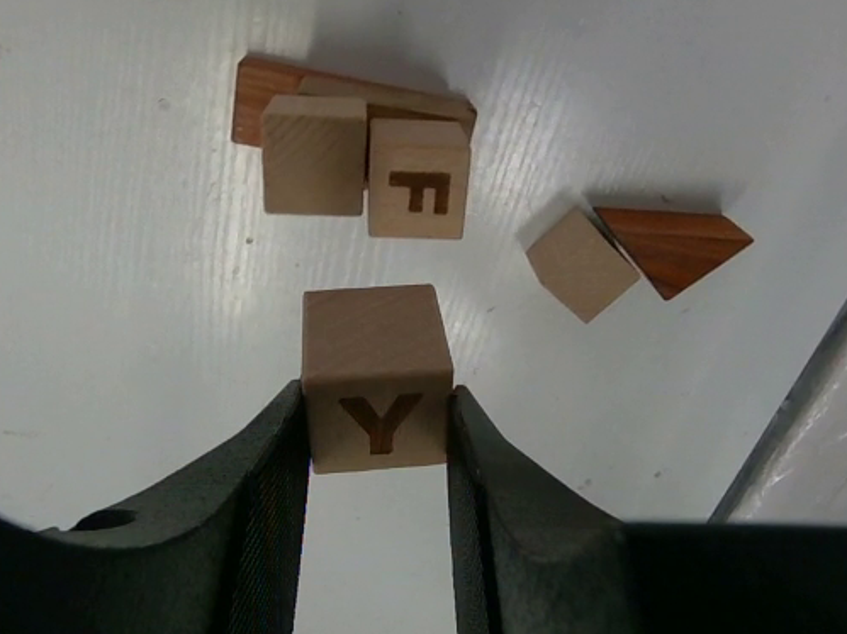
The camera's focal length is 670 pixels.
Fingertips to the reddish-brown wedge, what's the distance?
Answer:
about 16.8 centimeters
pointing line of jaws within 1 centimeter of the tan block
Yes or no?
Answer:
no
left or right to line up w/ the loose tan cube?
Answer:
right
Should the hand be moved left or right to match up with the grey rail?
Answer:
right
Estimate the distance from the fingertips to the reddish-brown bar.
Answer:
about 14.4 centimeters
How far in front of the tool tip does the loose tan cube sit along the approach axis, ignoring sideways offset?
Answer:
about 10.6 centimeters
